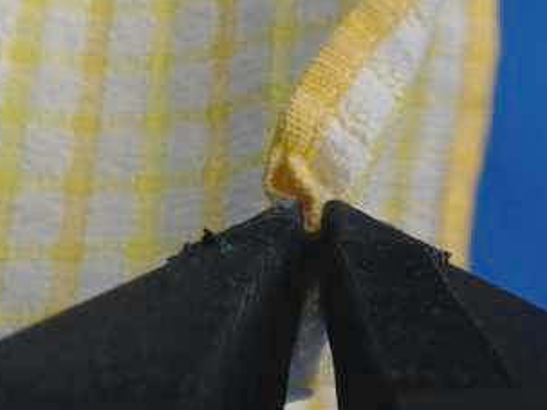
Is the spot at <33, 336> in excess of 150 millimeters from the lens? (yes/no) no
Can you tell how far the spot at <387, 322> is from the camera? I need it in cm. 10.8 centimeters
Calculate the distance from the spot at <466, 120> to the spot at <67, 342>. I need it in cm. 17.2 centimeters
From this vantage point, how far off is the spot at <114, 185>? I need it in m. 0.226 meters
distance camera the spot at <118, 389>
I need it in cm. 8.6 centimeters
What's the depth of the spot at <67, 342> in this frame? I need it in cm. 10.0 centimeters
